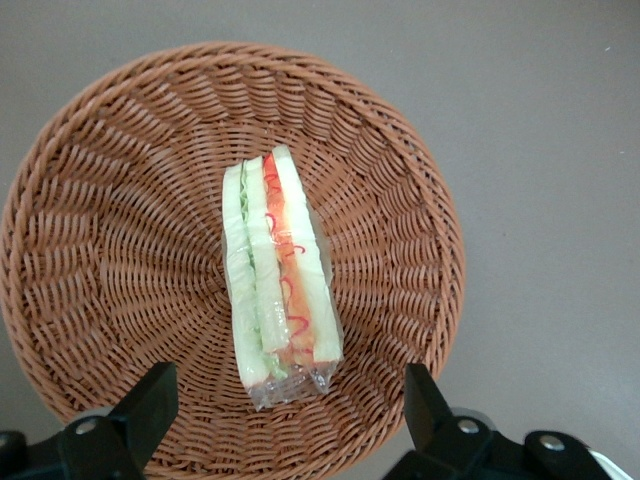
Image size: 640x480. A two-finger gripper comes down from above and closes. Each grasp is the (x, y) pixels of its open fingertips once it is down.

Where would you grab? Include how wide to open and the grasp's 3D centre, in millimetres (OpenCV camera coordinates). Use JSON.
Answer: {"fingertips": [[197, 304], [362, 277]], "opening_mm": 88, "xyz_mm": [-23, 24, 205]}

